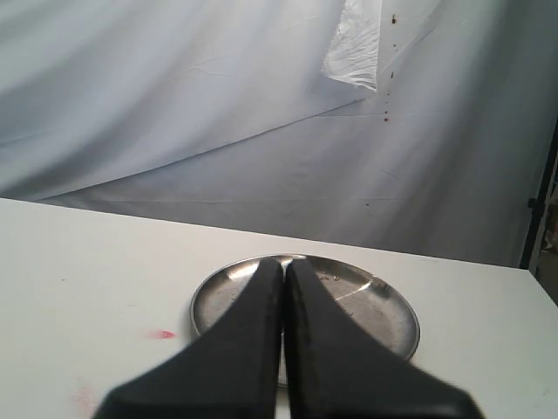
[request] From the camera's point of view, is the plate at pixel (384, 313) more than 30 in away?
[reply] no
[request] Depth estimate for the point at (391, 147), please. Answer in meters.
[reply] About 1.211 m from the camera.
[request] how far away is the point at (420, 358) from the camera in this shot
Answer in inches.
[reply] I'd say 18.3 in.
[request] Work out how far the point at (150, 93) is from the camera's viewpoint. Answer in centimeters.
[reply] It's about 117.8 cm away.
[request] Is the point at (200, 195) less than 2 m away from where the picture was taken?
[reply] yes
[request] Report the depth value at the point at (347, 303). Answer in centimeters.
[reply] 54.3 cm, roughly.
